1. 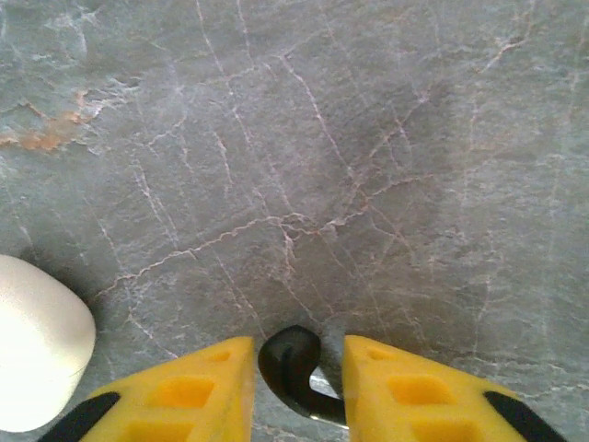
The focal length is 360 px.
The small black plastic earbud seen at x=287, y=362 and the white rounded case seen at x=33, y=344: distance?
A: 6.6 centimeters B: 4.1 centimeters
A
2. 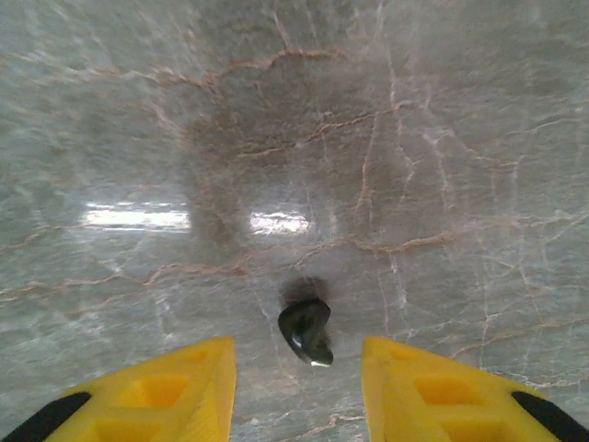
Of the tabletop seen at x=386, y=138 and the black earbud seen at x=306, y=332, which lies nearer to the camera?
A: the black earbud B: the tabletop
B
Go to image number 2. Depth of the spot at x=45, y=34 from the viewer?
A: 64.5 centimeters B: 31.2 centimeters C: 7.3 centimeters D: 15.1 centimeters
C
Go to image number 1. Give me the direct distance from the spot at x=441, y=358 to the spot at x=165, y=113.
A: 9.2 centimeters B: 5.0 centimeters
A
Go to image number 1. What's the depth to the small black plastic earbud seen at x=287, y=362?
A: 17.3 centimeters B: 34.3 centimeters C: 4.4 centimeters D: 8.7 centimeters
D
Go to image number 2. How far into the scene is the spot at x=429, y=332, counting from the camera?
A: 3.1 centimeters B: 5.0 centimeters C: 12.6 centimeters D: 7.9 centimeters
C
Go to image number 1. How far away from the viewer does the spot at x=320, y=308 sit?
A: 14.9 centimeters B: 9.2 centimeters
B
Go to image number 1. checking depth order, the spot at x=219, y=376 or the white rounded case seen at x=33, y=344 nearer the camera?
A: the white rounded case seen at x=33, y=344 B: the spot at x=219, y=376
B
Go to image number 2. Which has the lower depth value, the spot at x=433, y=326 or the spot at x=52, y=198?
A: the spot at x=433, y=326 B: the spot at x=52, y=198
B
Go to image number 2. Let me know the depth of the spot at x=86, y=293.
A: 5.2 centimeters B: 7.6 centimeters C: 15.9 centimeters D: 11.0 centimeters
D
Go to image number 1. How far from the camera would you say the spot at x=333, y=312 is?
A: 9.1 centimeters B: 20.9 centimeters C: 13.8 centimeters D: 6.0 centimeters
A
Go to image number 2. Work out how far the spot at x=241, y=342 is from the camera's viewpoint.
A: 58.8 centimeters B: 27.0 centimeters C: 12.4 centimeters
C
